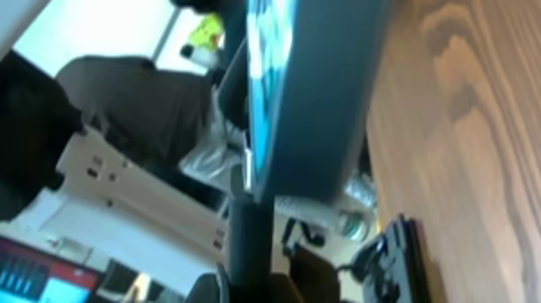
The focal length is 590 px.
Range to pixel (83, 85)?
~2193 mm

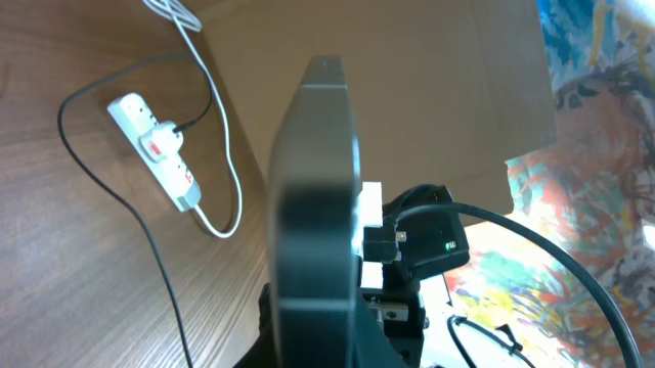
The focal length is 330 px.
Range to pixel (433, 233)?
~248 mm

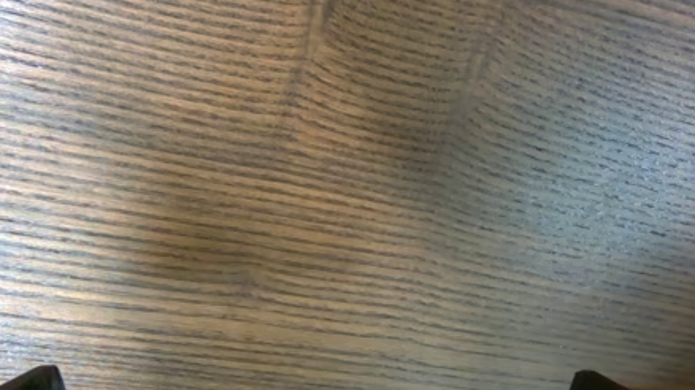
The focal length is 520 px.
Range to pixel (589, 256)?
~139 mm

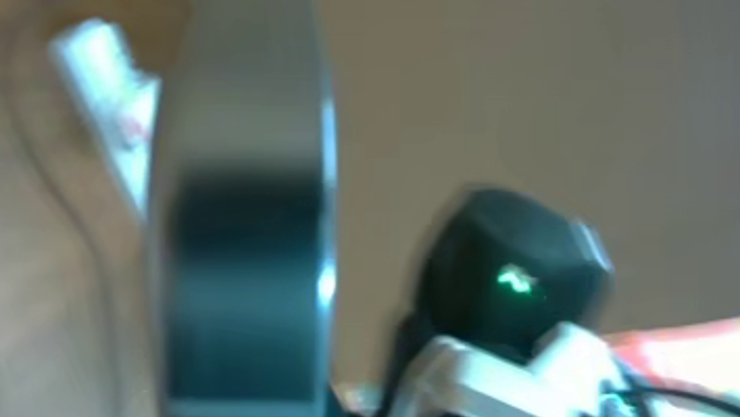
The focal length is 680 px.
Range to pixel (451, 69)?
~880 mm

